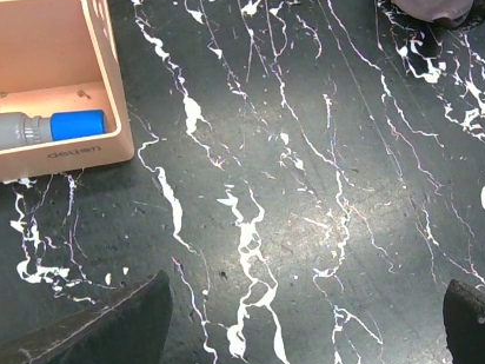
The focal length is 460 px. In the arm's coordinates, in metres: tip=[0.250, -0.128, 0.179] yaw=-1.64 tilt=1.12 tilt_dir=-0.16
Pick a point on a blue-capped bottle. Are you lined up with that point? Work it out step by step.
Blue-capped bottle: at (48, 125)
Going straight down, the gripper lands at: (262, 315)
Error right in the image ≈ -0.138 m
Error up in the image ≈ 0.111 m
Image right, in the arm's axes = (cos(yaw), sin(yaw)) = (cos(-1.64), sin(-1.64)) = (-0.069, -0.998)
Image up, in the arm's axes = (-sin(yaw), cos(yaw)) = (0.998, -0.069)
Move = error right · image right + error up · image up = -0.138 · (-0.069, -0.998) + 0.111 · (0.998, -0.069) = (0.120, 0.130) m
Goal = tip + move = (0.250, -0.128) + (0.120, 0.130) = (0.370, 0.002) m
Length of the move = √(0.120² + 0.130²) = 0.177 m
Lined up (within 0.02 m)? 0.177 ≥ 0.02, so no
